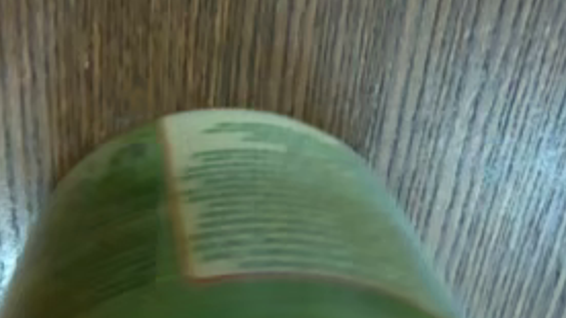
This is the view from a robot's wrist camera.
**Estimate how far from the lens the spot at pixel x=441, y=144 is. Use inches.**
The camera is 4.7 in from the spot at pixel x=441, y=144.

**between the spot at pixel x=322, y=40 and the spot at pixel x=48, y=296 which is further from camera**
The spot at pixel x=322, y=40 lies farther out.

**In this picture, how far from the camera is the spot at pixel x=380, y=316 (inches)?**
Approximately 3.1 in.

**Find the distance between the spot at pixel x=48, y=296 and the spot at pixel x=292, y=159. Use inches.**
Estimated: 1.6 in.

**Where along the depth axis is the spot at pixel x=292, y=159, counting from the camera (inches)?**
About 4.1 in from the camera.

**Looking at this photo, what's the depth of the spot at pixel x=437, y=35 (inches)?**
The spot at pixel x=437, y=35 sits about 4.3 in away.

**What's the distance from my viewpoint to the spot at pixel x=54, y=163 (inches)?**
Close to 4.4 in.

